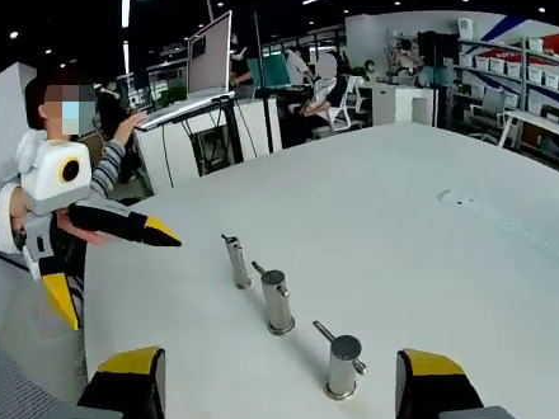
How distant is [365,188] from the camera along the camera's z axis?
48.4cm

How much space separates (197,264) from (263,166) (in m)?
0.360

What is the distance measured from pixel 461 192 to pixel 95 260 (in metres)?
0.685

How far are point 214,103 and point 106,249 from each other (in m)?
0.446

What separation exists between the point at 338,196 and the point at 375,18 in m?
6.014

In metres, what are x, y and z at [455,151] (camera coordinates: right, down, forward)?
(0.513, -0.180, 0.654)

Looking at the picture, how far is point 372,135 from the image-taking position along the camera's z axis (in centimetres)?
83.3

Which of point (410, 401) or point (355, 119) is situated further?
point (355, 119)

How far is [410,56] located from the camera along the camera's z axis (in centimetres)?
340.3

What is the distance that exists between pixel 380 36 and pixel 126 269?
20.042 ft

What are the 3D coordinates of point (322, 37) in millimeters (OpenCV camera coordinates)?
(991, -3916, 5153)

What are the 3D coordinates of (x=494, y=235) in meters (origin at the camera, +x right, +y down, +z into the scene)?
(0.330, 0.030, 0.314)

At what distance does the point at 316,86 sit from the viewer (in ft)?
7.761

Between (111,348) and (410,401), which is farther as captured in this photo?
(111,348)

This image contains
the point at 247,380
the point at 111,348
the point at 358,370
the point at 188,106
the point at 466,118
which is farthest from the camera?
the point at 466,118

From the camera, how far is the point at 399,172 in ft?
1.772

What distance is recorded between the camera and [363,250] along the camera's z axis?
328mm

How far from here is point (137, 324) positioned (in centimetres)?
25.4

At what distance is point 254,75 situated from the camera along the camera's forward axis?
1.866m

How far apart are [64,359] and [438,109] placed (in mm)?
4721

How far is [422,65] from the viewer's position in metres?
3.228

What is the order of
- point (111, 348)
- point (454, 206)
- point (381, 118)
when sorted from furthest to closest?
point (381, 118)
point (454, 206)
point (111, 348)

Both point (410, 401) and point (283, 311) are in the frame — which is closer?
point (410, 401)
